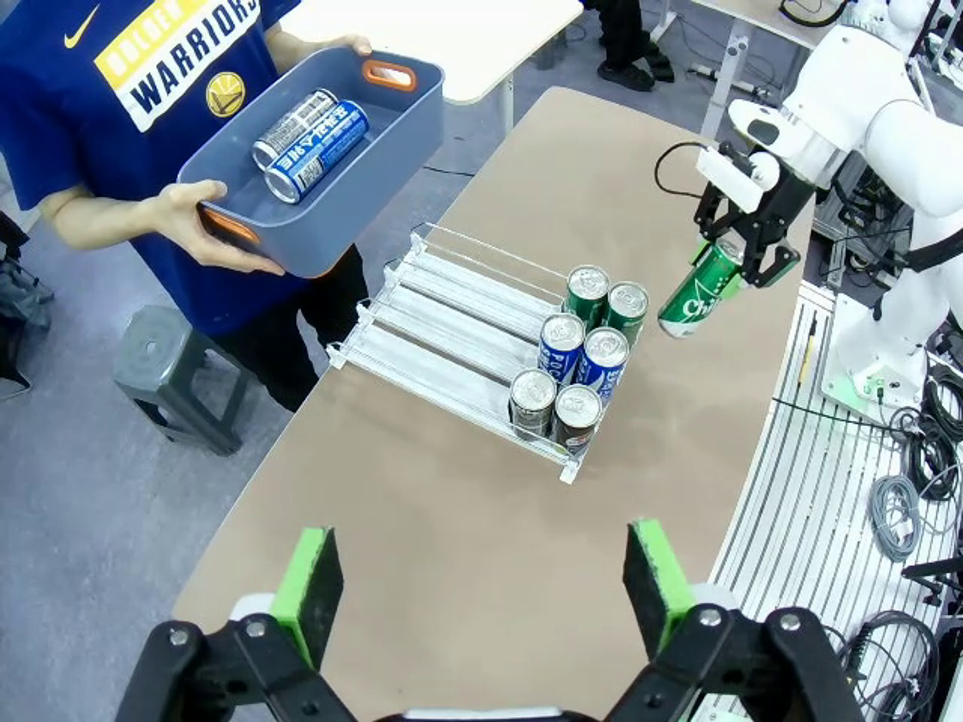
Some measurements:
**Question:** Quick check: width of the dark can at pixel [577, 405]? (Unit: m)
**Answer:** 0.049 m

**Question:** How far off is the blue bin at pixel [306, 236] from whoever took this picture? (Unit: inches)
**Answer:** 19.6 in

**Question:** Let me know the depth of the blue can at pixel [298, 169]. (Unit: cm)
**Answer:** 53.7 cm

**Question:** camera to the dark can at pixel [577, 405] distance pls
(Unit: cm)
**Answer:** 59.2 cm

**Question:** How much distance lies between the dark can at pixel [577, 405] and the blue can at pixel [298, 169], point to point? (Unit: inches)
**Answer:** 15.8 in

